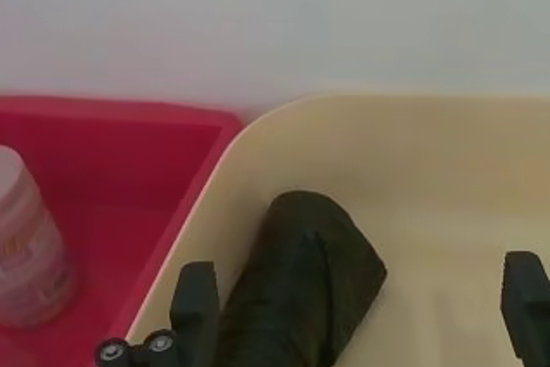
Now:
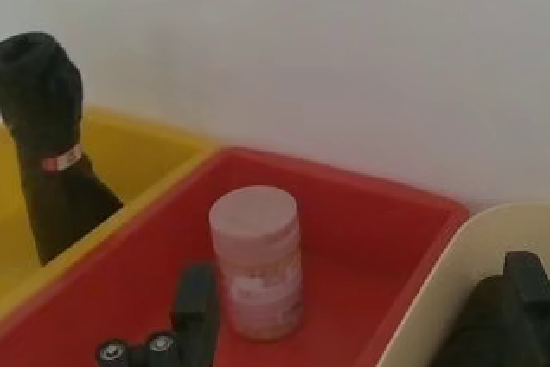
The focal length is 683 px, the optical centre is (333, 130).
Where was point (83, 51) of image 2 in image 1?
out of view
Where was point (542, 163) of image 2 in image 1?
[315, 46]
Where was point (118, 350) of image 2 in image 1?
on the gripper
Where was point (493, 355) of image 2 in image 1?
[285, 293]
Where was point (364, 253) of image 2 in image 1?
[144, 191]
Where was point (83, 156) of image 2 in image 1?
out of view
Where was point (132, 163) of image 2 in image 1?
out of view
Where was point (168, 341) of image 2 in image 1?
on the gripper
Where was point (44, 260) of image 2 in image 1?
out of view
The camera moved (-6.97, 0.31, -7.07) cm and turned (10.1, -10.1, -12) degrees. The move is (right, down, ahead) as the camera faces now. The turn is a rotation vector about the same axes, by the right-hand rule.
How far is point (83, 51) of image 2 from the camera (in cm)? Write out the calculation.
In image 1: out of view, so can't triangulate
Depth by eye: about 52.3 cm
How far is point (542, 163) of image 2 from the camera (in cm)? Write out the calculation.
In image 1: (315, 46)
Lens distortion: small
With the camera's turn undone = (315, 46) rotated by (-10.1, 10.1, 12) degrees = (441, 177)
Shift in x = 441 - 542 = -101 px
Pixels from centre = 441 - 333 = 108 px
Depth = (focal length * move right - pixels from centre * move ahead) / shift = (683 * (-6.97) - 108 * (-7.07)) / (-101) = (-4760.51 - (-763.56)) / (-101) = -3996.95 / (-101) = 39.6 cm
